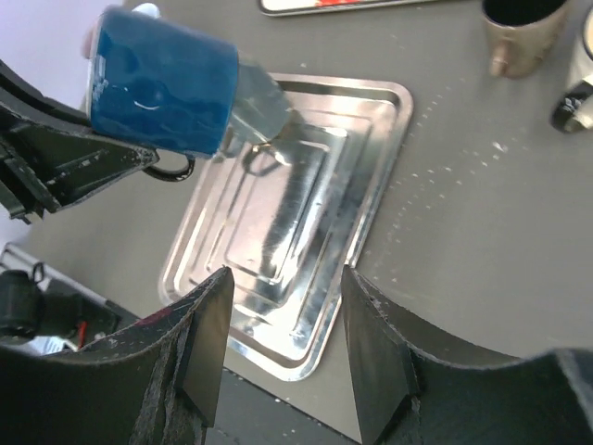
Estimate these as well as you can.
Prompt: If the mug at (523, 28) were pushed directly toward the centre of the photo, which way would it move in the image, right or left?
Response: Left

Prompt: The mug should sit in the middle of the final image. Trimming is not allowed, only adding canvas: which side, left or right?
Response: Right

